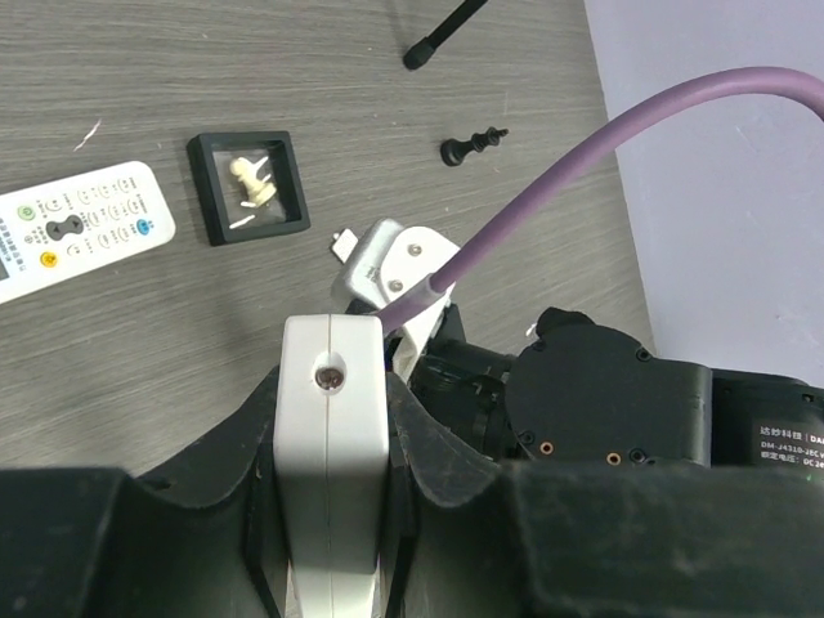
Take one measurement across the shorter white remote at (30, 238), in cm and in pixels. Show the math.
Actual size ≈ 4.9 cm
Edge pixels: (15, 192), (46, 286)
Size in the image = √((46 - 15)² + (286 - 192)²) = 99 px
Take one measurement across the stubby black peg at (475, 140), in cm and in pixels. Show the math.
Actual size ≈ 5.6 cm
Edge pixels: (442, 157), (498, 129)
Size in the image = √((498 - 442)² + (157 - 129)²) = 63 px
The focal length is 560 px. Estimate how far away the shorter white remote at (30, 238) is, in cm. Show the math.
Depth = focal length × actual size / size in the image = 560 × 4.9 / 99 = 27.7 cm
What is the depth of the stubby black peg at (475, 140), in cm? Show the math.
Depth = focal length × actual size / size in the image = 560 × 5.6 / 63 = 49.8 cm
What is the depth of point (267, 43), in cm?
40.4
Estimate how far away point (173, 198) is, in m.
0.35
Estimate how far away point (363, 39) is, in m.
0.47
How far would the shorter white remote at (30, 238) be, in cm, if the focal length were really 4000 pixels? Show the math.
Depth = focal length × actual size / size in the image = 4000 × 4.9 / 99 = 198.0 cm
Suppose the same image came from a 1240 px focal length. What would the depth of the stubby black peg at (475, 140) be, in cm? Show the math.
Depth = focal length × actual size / size in the image = 1240 × 5.6 / 63 = 110.2 cm
